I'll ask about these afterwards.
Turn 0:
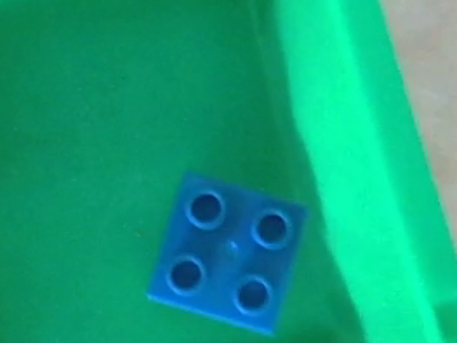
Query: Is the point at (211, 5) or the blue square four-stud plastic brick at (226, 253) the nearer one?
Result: That's the blue square four-stud plastic brick at (226, 253).
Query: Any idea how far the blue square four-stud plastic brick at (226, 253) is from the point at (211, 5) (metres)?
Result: roughly 0.086 m
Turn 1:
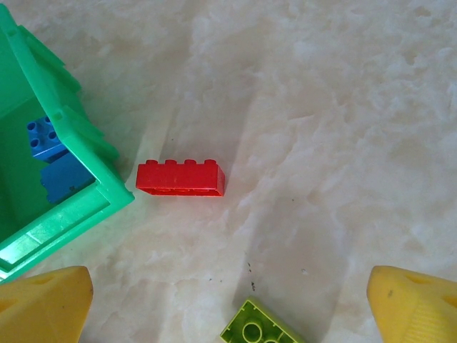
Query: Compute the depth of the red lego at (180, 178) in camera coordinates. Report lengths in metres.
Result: 0.211 m, roughly.
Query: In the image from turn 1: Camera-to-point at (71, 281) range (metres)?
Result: The depth is 0.082 m.
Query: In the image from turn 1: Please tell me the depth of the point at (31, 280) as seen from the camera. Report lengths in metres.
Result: 0.079 m from the camera.
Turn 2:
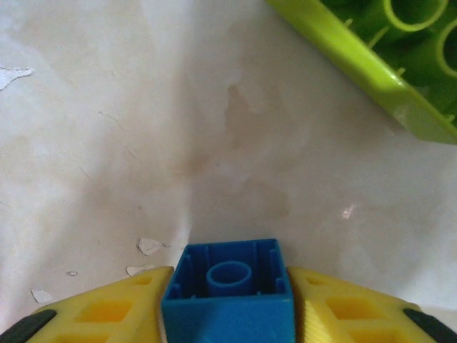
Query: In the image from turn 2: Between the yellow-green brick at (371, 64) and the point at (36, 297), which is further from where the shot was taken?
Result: The point at (36, 297), I'd say.
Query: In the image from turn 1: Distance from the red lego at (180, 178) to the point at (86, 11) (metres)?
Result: They're about 0.244 m apart.
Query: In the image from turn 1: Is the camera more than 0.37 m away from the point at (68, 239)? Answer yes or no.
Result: No.
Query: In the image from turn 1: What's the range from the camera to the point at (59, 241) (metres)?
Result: Roughly 0.210 m.
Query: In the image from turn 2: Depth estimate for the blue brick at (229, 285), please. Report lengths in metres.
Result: 0.078 m or so.
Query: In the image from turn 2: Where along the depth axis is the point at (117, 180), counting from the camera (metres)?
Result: About 0.094 m from the camera.
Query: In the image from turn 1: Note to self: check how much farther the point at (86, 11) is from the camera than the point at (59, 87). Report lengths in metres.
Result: About 0.074 m.
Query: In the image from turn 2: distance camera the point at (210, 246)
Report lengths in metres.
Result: I'd say 0.093 m.
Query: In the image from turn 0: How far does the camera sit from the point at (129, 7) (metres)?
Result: I'd estimate 0.210 m.
